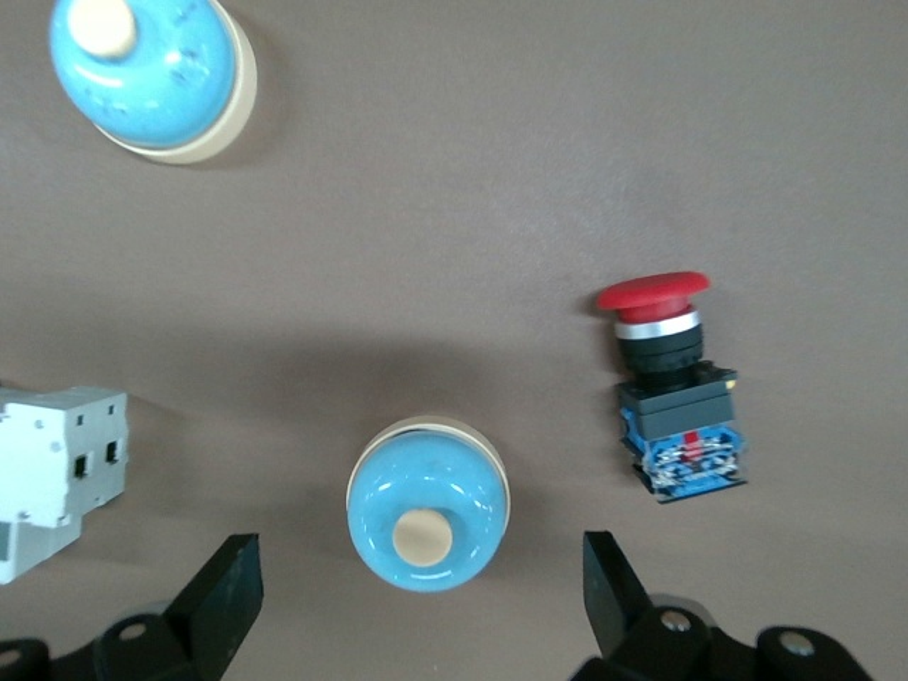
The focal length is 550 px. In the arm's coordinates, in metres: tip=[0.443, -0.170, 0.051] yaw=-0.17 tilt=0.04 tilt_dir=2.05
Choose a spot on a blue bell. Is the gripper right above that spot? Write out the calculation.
Blue bell: at (429, 508)
Going straight down, the gripper lands at: (425, 517)
Error right in the image ≈ 0.001 m
Error up in the image ≈ 0.002 m
Image right, in the arm's axes = (cos(yaw), sin(yaw)) = (cos(-0.17), sin(-0.17)) = (0.986, -0.169)
Image up, in the arm's axes = (-sin(yaw), cos(yaw)) = (0.169, 0.986)
Move = error right × image right + error up × image up = 0.001 × (0.986, -0.169) + 0.002 × (0.169, 0.986) = (0.001, 0.002) m
New position = tip + move = (0.443, -0.170) + (0.001, 0.002) = (0.444, -0.168) m
Distance to move = √(0.001² + 0.002²) = 0.002 m
Lined up (within 0.02 m)? 0.002 < 0.02, so yes
